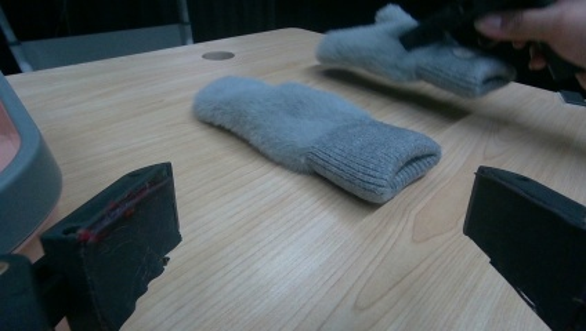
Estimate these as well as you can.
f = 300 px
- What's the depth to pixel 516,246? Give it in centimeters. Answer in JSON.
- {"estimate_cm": 7.5}
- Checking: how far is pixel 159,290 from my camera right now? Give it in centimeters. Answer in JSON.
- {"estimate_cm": 14.4}
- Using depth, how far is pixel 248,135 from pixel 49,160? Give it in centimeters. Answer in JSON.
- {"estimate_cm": 16.7}
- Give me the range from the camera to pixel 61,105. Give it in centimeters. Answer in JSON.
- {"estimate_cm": 30.8}
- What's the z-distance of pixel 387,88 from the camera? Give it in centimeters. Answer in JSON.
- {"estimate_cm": 37.7}
